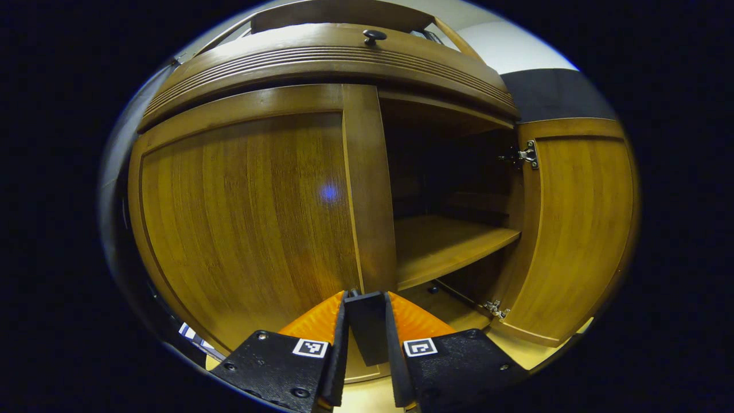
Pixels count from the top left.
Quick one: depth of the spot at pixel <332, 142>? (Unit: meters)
approx. 0.120 meters
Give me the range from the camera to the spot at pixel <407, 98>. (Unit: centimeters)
approx. 14.2 centimeters
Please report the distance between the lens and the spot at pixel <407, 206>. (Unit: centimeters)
approx. 48.7 centimeters
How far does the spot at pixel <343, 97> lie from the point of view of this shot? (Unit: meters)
approx. 0.114 meters
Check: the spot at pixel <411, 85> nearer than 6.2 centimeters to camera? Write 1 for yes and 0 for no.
0
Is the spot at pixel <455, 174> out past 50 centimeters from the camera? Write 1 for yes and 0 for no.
0
